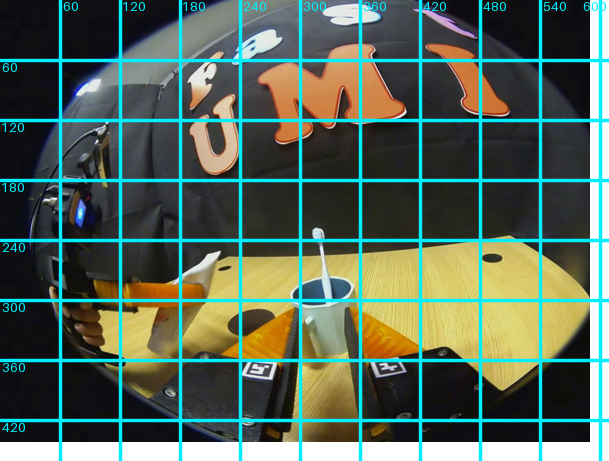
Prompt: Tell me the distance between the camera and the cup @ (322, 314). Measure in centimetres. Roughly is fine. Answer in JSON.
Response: {"result_cm": 18}

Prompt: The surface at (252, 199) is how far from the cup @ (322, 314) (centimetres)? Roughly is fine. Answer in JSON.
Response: {"result_cm": 53}

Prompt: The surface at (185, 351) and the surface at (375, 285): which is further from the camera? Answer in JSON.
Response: {"result": "surface at (375, 285)"}

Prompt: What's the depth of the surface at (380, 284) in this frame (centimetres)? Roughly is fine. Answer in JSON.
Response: {"result_cm": 35}

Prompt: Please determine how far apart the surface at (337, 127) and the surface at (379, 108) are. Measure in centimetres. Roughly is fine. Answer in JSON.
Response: {"result_cm": 12}

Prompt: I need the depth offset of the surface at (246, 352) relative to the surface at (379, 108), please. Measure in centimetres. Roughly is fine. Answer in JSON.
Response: {"result_cm": -28}

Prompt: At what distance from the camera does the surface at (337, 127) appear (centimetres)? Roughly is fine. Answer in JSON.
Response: {"result_cm": 43}

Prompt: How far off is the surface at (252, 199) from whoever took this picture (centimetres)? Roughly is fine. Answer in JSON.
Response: {"result_cm": 65}

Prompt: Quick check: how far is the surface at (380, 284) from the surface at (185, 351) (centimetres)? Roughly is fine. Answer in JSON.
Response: {"result_cm": 40}

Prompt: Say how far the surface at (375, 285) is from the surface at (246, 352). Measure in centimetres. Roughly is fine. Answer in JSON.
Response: {"result_cm": 34}

